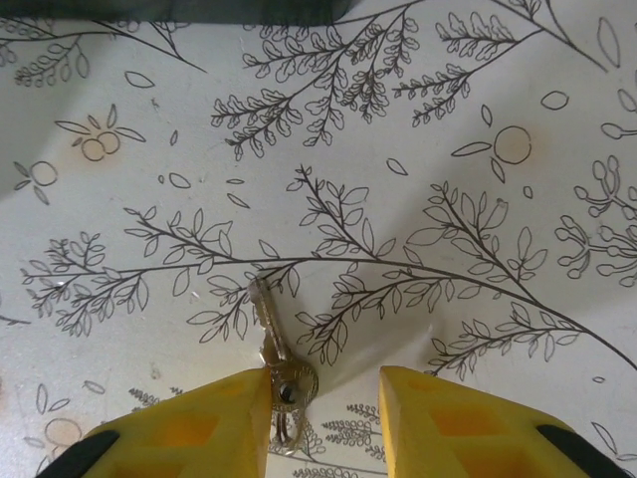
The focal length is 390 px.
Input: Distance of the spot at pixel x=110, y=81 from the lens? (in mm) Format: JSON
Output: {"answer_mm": 86}
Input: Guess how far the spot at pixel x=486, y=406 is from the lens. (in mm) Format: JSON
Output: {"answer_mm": 70}
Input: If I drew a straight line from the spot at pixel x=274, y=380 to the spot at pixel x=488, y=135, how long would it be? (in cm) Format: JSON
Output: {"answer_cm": 7.8}
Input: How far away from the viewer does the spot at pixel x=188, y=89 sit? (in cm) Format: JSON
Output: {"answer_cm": 8.7}
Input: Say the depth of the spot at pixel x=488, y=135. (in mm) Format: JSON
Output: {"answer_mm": 90}
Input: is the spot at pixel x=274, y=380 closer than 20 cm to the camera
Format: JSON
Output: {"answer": true}
